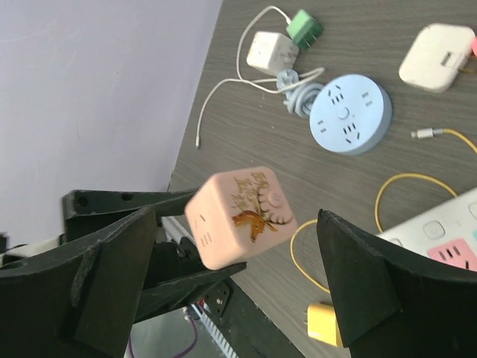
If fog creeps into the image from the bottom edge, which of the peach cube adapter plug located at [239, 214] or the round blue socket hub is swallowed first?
the peach cube adapter plug
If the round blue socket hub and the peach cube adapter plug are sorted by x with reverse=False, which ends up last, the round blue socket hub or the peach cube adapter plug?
the round blue socket hub
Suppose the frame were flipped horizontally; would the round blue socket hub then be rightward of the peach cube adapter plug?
no
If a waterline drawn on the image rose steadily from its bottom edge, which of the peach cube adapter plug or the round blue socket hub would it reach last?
the round blue socket hub
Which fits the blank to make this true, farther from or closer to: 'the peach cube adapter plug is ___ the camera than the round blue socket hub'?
closer to
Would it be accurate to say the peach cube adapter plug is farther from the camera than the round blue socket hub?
no
